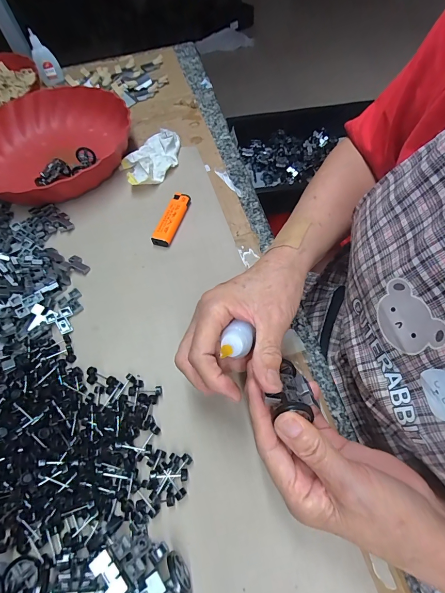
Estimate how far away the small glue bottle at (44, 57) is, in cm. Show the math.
Opposite edges: (30, 28), (52, 86)
True size ≈ 12.7 cm
Size in the image = √((52 - 30)² + (86 - 28)²) = 62 px
Focal length ≈ 310 px
Depth = focal length × true size / size in the image = 310 × 12.7 / 62 = 63.5 cm
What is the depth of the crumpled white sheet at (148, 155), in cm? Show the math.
Opposite edges: (128, 181), (180, 140)
True size ≈ 9.7 cm
Size in the image = √((180 - 128)² + (181 - 140)²) = 66 px
Depth = focal length × true size / size in the image = 310 × 9.7 / 66 = 45.6 cm
